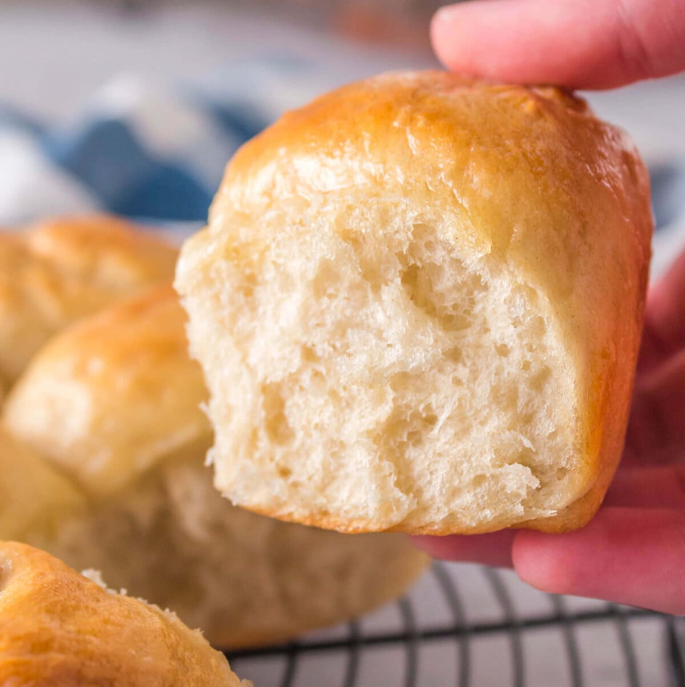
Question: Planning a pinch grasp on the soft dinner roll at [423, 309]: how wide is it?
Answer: 6.9 cm.

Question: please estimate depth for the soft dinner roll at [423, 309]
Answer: 18.4 cm.

